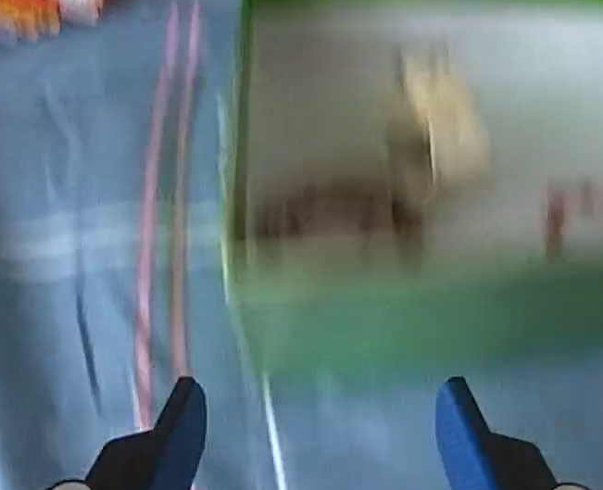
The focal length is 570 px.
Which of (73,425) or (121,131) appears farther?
(121,131)

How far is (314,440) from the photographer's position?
7.44 inches

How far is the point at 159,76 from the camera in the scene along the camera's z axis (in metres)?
0.328

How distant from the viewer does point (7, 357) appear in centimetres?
21.1

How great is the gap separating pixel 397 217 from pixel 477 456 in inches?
6.30

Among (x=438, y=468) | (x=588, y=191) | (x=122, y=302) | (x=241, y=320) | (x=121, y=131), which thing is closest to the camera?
(x=241, y=320)

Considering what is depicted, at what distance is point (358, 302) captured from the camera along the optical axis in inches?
6.02

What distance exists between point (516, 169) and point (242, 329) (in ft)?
0.561

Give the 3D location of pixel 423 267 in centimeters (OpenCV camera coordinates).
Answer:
(3.1, 0.6, 14.5)

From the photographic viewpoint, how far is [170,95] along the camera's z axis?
31.5cm

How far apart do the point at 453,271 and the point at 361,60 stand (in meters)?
0.208

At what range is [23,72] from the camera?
0.341m

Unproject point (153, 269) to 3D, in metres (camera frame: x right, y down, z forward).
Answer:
(-0.063, 0.010, 0.238)

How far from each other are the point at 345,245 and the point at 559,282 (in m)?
0.102

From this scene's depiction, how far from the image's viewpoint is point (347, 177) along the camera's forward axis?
0.847ft

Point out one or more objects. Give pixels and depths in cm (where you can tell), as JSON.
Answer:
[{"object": "green box", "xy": [551, 304], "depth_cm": 16.1}, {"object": "brown bead bracelet", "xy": [320, 212]}, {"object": "cream watch", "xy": [433, 110], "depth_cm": 21.1}]

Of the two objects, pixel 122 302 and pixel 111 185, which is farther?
pixel 111 185

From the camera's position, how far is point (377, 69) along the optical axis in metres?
0.317
